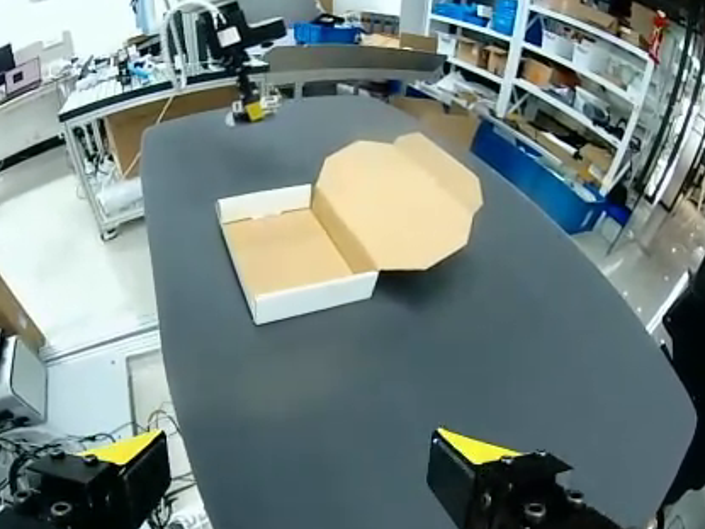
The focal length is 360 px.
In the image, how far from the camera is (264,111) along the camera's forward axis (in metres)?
0.504

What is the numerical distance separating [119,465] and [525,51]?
3491 millimetres

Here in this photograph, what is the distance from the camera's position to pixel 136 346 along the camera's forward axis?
1.093m

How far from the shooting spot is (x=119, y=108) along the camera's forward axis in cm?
117.5

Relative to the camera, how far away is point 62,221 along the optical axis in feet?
5.275

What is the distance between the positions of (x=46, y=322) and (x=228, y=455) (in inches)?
57.90

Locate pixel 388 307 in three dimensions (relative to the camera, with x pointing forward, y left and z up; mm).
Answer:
(416, -42, -49)

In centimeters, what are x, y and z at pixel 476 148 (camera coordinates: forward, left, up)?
(267.4, -101.1, 94.4)

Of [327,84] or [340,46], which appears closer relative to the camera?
[340,46]

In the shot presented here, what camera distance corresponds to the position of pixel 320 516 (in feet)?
0.781

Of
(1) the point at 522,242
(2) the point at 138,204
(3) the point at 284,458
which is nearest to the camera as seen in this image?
(3) the point at 284,458

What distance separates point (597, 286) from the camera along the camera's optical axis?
520 mm

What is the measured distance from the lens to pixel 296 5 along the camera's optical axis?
103.42 inches

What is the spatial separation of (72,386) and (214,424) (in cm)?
101.8

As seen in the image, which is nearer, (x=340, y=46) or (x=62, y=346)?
(x=62, y=346)

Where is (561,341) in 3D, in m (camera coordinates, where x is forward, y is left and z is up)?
(0.416, -0.285, -0.091)

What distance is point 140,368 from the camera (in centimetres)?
105.8

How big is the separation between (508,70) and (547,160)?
0.902 meters

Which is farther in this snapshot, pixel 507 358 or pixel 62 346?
pixel 62 346

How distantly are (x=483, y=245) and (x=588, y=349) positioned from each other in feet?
0.741

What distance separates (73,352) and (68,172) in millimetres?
1854

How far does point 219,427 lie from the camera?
0.924ft

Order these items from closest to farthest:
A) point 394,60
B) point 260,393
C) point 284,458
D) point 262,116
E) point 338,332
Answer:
point 284,458, point 260,393, point 338,332, point 262,116, point 394,60
